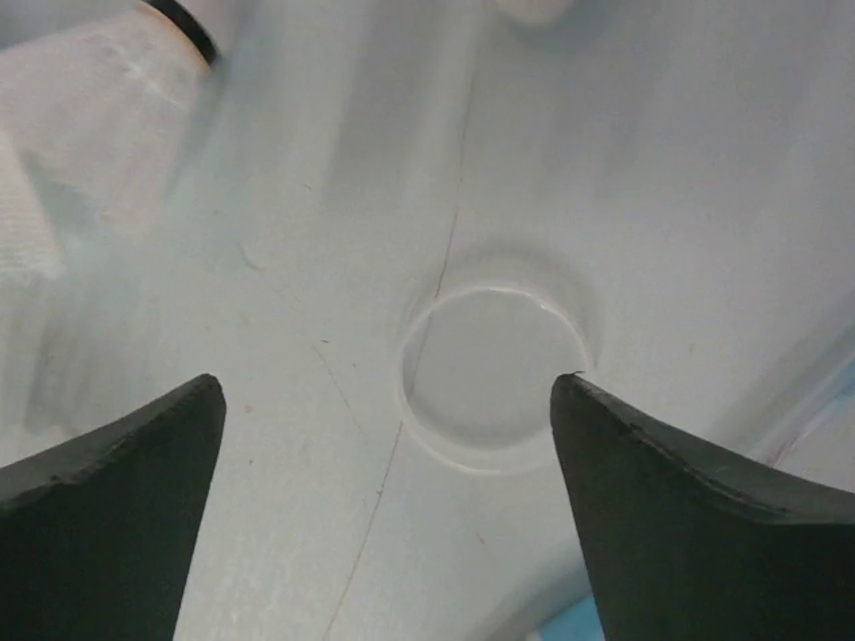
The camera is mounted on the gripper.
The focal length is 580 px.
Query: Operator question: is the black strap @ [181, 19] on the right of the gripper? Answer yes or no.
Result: No
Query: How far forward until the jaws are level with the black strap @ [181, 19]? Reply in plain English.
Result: The approach-axis offset between the TCP and the black strap @ [181, 19] is 9.1 cm.
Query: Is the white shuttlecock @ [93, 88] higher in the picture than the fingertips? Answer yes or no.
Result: Yes.
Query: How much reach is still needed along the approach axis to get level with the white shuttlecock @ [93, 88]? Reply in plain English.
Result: Ignoring sideways offset, the white shuttlecock @ [93, 88] is ahead of the fingertips along the gripper's axis by 8.2 cm.
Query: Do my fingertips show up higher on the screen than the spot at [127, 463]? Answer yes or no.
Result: Yes.
